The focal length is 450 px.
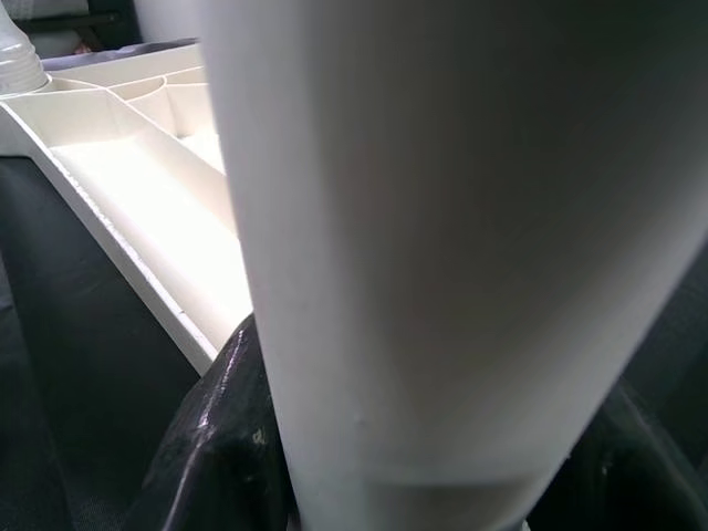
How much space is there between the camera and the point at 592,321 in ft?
0.18

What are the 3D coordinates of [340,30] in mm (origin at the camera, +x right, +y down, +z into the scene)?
(-1, -21, 40)

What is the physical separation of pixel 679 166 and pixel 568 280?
0.052 ft

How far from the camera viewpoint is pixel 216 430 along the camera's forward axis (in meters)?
0.06

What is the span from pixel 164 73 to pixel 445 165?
309 mm

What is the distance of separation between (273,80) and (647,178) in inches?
1.55

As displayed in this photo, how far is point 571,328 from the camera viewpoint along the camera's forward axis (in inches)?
2.14

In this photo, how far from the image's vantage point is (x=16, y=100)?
10.03 inches

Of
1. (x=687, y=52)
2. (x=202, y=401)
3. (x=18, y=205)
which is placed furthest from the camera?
(x=18, y=205)

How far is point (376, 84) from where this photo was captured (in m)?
0.04

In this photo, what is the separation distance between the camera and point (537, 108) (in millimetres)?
41

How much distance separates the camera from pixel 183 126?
0.972 ft

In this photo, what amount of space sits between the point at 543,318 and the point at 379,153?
0.03 metres

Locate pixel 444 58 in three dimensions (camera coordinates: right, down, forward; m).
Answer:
(0.008, -0.018, 0.040)

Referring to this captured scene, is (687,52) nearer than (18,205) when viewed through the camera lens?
Yes

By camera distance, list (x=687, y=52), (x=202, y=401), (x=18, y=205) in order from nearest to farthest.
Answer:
(x=687, y=52) → (x=202, y=401) → (x=18, y=205)

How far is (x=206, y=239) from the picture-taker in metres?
0.21

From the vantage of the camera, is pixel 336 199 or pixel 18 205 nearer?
pixel 336 199

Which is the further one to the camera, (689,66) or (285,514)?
(285,514)

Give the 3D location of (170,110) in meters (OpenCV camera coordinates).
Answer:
(-0.119, -0.098, 0.290)

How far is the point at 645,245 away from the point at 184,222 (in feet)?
0.68

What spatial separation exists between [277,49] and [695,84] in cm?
3.9

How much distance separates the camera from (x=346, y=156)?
0.150 feet
